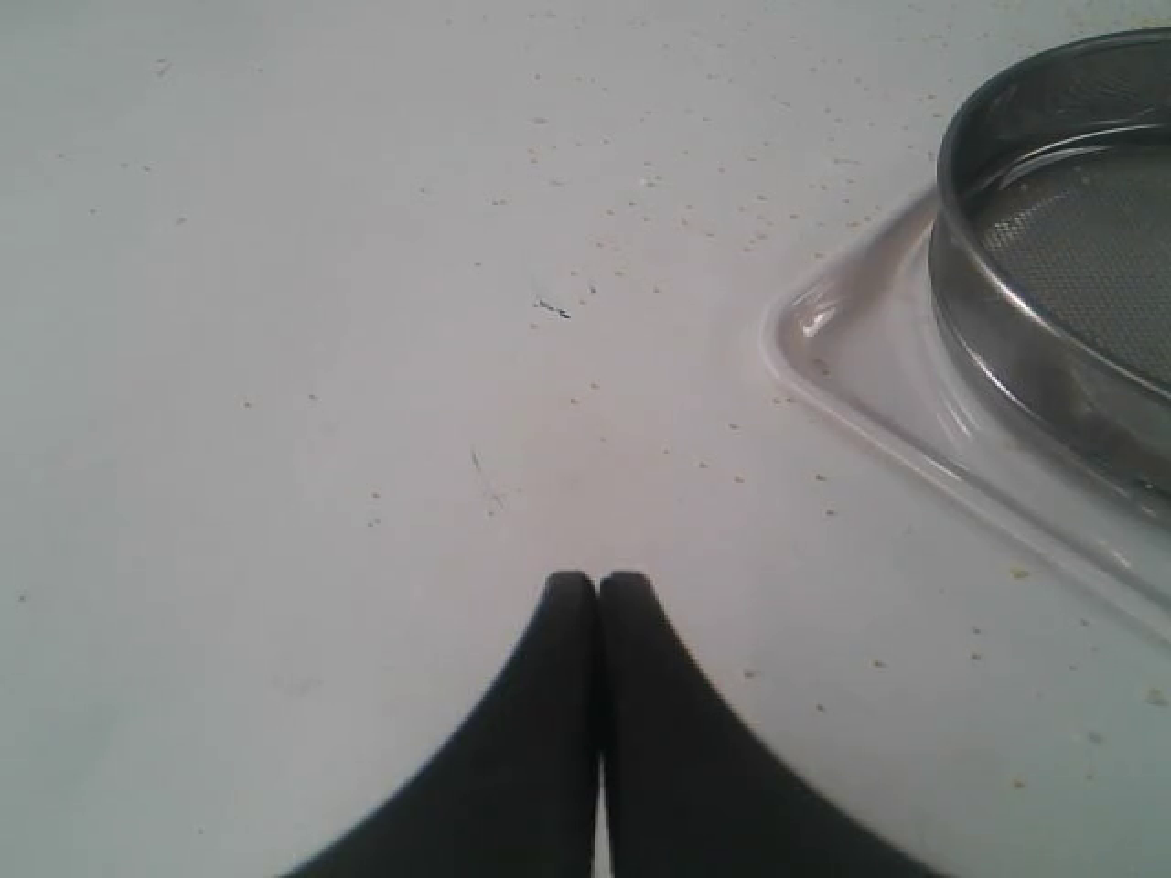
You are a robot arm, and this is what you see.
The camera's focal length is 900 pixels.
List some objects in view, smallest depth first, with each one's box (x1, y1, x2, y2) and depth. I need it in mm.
1. white plastic tray: [761, 192, 1171, 642]; 300 mm
2. round metal sieve: [929, 29, 1171, 496]; 317 mm

